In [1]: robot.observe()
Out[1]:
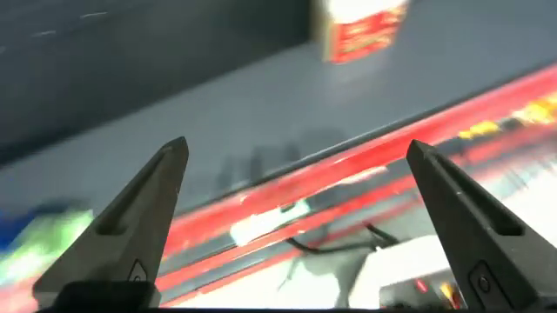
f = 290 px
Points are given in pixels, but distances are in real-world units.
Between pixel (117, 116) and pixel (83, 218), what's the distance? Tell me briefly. Looks like 0.118 m.
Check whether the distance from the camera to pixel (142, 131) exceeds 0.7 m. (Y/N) N.
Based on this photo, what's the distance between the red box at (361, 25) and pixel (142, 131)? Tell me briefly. Approximately 0.259 m.
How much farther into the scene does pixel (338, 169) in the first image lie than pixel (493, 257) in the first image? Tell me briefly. Pixel (338, 169) in the first image is 0.231 m farther back.
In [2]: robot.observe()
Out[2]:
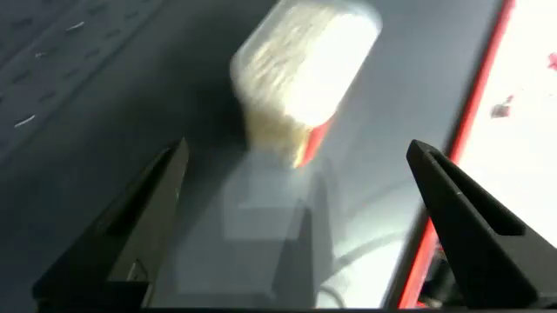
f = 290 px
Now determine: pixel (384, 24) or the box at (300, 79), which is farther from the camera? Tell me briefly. My answer is pixel (384, 24).
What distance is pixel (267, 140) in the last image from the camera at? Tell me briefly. 0.188 m or so.
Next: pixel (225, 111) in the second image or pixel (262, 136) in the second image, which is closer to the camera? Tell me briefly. pixel (262, 136) in the second image
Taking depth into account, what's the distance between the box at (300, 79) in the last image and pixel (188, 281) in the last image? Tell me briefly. Estimated: 0.151 m.
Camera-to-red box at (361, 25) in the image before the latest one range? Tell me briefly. 0.283 m from the camera.
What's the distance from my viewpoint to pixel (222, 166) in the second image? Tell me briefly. Roughly 0.226 m from the viewpoint.
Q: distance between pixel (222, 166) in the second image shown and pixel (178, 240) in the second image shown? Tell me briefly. ~0.063 m
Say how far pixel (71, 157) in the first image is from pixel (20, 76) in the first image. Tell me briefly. Looks like 0.153 m.
